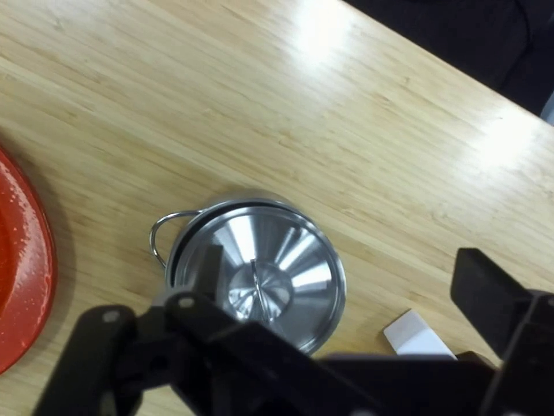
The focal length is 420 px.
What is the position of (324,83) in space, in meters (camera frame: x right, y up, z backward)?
(0.034, 0.092, -0.314)

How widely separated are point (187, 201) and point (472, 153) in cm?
22.9

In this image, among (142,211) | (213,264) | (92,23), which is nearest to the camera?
(213,264)

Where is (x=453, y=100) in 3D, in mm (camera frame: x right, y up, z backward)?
(134, 82, -328)

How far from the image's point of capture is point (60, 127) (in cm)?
30.3

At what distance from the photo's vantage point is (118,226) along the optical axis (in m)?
0.331

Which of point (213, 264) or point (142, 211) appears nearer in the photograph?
point (213, 264)

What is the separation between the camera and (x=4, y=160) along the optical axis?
29.2 centimetres

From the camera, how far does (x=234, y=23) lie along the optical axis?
0.295 m

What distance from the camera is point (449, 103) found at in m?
0.328

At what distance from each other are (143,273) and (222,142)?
0.127m

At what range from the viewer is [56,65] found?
29.0cm

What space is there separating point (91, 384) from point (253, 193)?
25.5cm

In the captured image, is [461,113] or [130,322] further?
[461,113]

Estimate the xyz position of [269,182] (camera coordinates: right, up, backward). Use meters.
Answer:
(-0.006, 0.020, -0.332)

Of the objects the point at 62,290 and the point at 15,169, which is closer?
the point at 15,169

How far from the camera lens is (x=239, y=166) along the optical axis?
0.326 metres

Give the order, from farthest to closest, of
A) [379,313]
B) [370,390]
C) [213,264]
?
1. [379,313]
2. [213,264]
3. [370,390]

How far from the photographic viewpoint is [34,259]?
1.042 feet

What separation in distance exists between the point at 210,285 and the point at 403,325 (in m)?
0.289

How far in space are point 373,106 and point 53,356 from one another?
338mm

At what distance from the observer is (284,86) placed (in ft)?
1.022

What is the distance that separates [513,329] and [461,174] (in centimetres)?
24.1
